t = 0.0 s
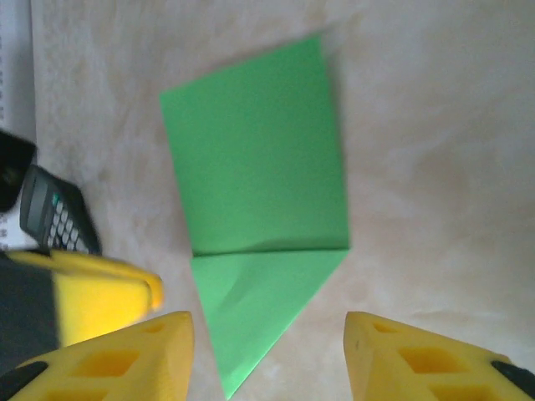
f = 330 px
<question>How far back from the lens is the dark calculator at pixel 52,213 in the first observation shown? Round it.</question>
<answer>The dark calculator at pixel 52,213 in the first observation shown sits about 39 centimetres away.</answer>
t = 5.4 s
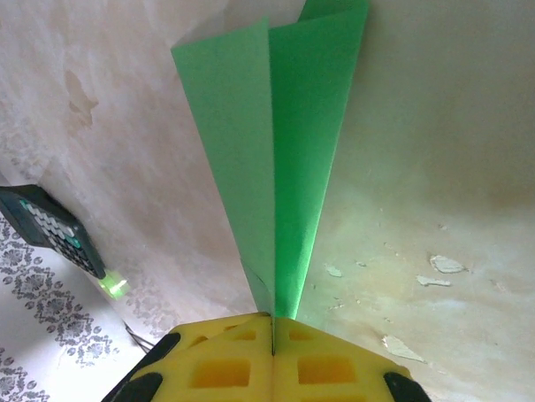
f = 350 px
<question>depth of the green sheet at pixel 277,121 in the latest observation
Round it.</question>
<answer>The camera is 9 centimetres from the green sheet at pixel 277,121 in the latest observation.</answer>
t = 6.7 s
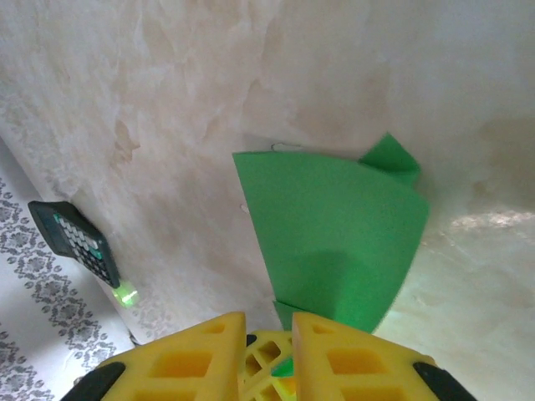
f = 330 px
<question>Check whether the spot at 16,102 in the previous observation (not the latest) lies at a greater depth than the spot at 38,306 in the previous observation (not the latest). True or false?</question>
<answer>false</answer>
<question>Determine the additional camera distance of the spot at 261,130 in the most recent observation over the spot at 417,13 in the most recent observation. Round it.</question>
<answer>Something like 6 centimetres.</answer>
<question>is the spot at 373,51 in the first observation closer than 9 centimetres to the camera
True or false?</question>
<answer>false</answer>
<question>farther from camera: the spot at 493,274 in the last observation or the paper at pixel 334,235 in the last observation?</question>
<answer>The farther one is the paper at pixel 334,235 in the last observation.</answer>
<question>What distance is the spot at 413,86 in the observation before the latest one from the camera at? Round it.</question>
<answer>The camera is 8 centimetres from the spot at 413,86 in the observation before the latest one.</answer>
